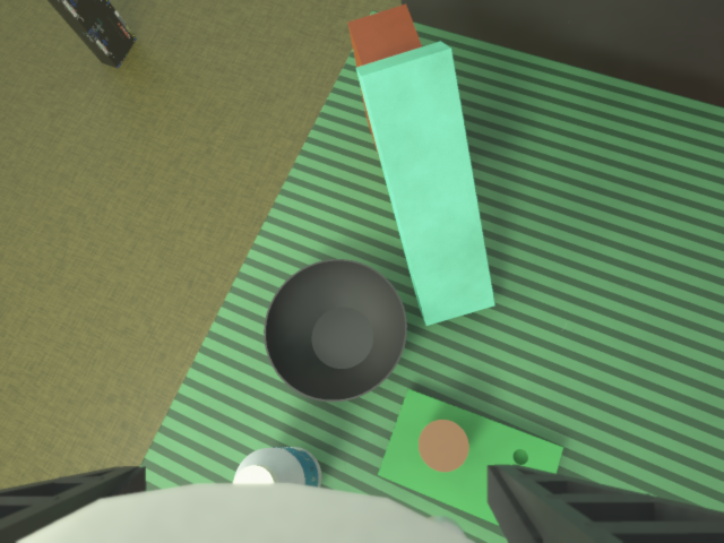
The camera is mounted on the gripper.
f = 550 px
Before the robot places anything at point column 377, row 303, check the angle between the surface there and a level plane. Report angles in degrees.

48

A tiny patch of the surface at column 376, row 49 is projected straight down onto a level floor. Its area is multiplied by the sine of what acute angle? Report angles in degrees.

90

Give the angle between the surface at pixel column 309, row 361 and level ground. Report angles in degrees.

43

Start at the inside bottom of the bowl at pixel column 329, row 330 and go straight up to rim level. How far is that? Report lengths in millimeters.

46

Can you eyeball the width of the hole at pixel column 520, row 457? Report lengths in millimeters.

12

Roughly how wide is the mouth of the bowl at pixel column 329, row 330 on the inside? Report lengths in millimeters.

122

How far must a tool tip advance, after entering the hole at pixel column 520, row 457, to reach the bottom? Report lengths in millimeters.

9

